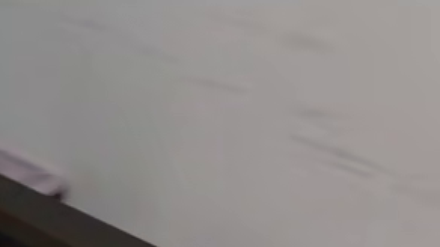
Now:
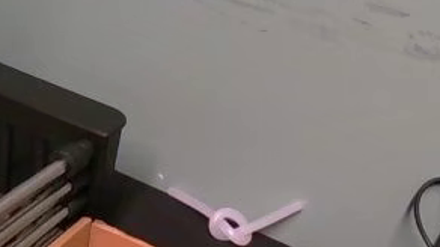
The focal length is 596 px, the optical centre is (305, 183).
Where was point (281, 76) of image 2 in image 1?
[382, 235]
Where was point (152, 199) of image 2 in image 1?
out of view
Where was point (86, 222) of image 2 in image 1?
out of view
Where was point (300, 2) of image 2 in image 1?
[403, 169]
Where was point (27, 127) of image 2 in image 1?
out of view
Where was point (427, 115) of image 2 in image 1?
out of view
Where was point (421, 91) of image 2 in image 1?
out of view
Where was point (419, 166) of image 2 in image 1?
out of view
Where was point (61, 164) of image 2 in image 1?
out of view
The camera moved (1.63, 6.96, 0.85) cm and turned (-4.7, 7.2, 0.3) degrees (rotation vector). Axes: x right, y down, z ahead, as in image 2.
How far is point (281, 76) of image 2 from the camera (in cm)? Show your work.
Match in image 1: (382, 235)
Lens distortion: small
Without the rotation = (382, 235) rotated by (4.7, -7.2, -0.3) degrees = (307, 185)
Shift in y = 185 - 76 = 109 px
Pixels from centre = 185 - 183 = 2 px
Depth = (focal length * move down - pixels from centre * move ahead) / shift = (596 * 6.96 - 2 * 0.85) / 109 = (4148.16 - 1.7) / 109 = 4146.46 / 109 = 38.0 cm
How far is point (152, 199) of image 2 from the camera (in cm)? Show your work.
Match in image 1: out of view, so can't triangulate
Depth by eye: about 42.9 cm
